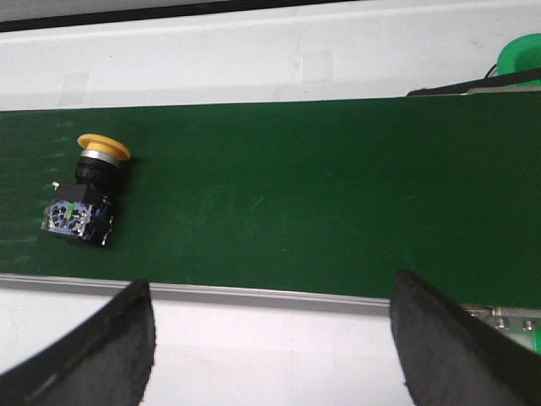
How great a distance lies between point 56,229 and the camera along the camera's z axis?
0.30 meters

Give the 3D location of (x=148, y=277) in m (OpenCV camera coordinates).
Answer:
(-0.083, 0.059, 0.291)

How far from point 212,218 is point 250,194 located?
32 mm

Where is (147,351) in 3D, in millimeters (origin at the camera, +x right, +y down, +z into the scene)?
(-30, 40, 106)

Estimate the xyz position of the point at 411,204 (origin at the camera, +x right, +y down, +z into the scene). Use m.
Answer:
(0.095, 0.007, 0.276)

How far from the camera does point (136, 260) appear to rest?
29.9cm

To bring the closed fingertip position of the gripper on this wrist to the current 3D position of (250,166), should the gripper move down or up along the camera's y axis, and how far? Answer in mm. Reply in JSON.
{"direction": "up", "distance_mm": 52}

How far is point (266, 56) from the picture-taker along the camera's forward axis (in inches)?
17.51

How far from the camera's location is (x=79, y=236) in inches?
11.52

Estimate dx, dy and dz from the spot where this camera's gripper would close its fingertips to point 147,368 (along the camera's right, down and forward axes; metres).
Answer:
(-0.033, 0.012, -0.010)

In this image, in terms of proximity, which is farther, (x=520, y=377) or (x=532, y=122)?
(x=532, y=122)

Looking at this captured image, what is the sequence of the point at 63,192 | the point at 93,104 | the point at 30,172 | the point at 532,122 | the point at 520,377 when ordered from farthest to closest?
the point at 93,104
the point at 30,172
the point at 63,192
the point at 532,122
the point at 520,377

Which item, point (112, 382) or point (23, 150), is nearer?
point (112, 382)

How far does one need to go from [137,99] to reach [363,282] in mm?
320

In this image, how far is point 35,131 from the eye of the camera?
367mm

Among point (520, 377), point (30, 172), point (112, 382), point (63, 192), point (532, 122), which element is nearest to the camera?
point (520, 377)

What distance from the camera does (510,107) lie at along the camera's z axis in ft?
0.95

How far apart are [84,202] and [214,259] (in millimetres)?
101

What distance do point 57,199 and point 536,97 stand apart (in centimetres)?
34.7

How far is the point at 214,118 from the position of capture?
33.5 cm

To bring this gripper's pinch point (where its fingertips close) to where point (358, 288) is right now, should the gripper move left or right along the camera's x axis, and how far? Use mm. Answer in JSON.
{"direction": "right", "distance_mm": 54}

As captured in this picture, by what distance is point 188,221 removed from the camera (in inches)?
11.93

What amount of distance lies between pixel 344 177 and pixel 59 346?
0.24m

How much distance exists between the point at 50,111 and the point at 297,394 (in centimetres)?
31.5

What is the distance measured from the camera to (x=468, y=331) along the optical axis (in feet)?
0.26

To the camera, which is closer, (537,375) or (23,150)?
(537,375)

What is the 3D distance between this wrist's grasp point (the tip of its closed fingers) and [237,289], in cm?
16.5
